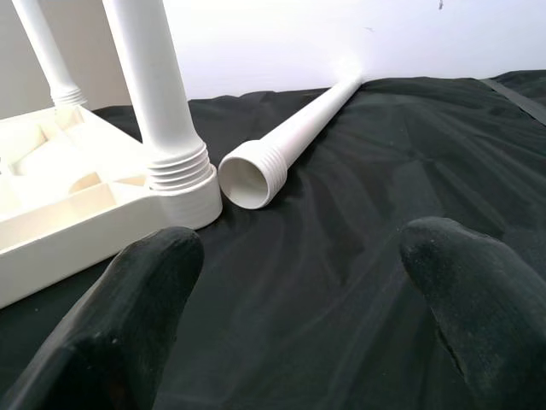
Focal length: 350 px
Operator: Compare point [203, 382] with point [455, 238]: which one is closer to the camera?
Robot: Looks like point [455, 238].
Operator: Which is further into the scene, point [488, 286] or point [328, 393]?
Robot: The farther one is point [328, 393].
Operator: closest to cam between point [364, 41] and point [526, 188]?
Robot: Should be point [526, 188].
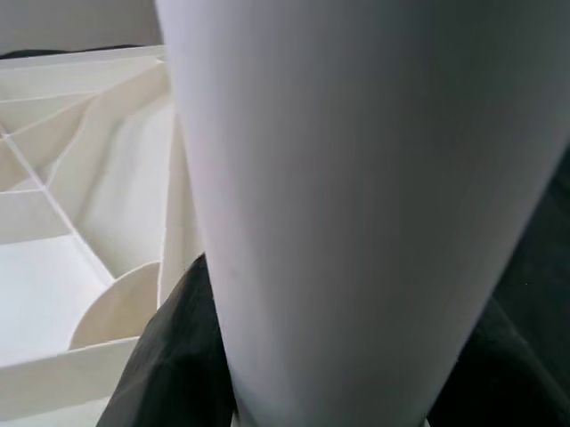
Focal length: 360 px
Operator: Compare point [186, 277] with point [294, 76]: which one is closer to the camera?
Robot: Looks like point [294, 76].
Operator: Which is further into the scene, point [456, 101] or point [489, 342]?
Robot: The farther one is point [489, 342].
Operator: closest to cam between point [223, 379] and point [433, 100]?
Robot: Should be point [433, 100].
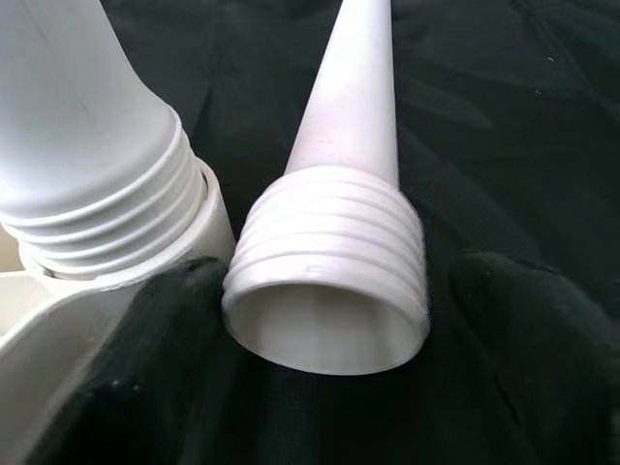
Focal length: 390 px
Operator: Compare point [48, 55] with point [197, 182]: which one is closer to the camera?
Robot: Looks like point [48, 55].
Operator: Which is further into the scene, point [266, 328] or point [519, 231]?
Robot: The farther one is point [519, 231].
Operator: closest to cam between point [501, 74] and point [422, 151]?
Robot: Should be point [422, 151].
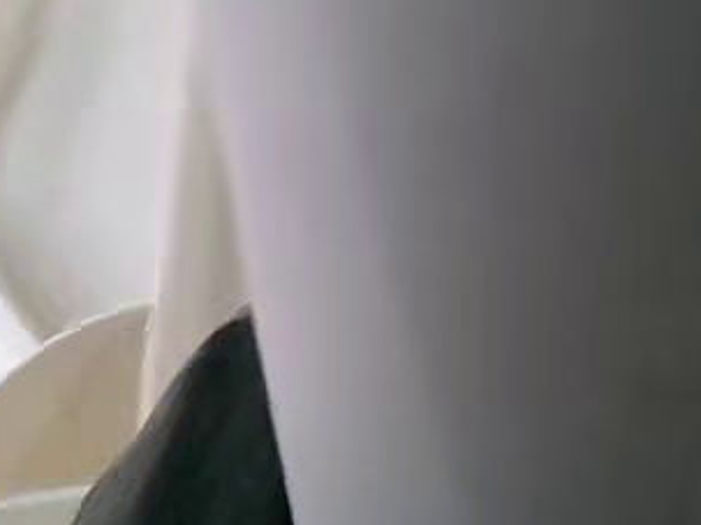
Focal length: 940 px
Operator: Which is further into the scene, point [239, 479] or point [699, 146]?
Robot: The farther one is point [239, 479].
